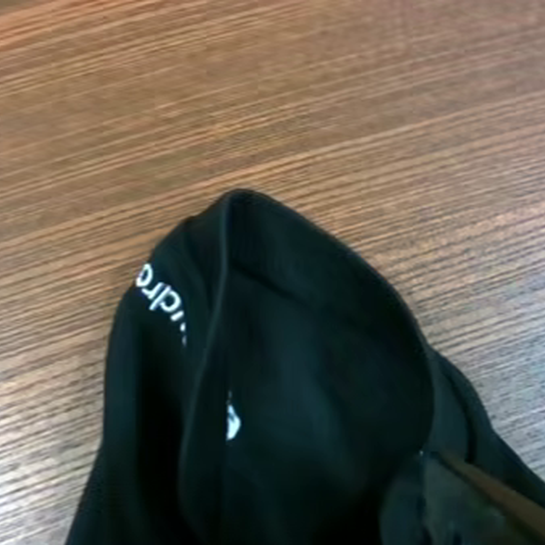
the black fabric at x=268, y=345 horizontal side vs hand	Right
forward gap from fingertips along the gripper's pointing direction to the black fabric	6 centimetres
